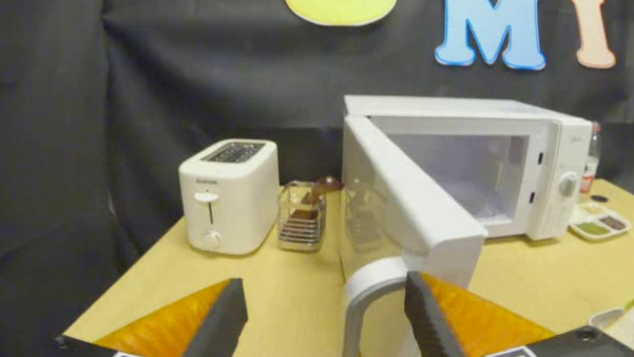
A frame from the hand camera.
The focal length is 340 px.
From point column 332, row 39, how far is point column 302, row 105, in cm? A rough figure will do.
The estimated distance from point column 302, row 105 to point column 332, row 39 is 21 cm.
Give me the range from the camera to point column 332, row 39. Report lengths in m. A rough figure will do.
The z-distance from the camera to point column 332, row 39 is 0.78 m.
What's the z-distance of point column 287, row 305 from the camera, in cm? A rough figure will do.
The estimated depth of point column 287, row 305 from the camera is 45 cm.
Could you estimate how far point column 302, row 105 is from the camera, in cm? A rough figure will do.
Looking through the camera, point column 302, row 105 is about 84 cm away.
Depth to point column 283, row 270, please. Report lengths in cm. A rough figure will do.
The z-distance from the camera to point column 283, row 270 is 54 cm.
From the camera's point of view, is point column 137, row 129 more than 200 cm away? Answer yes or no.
No.
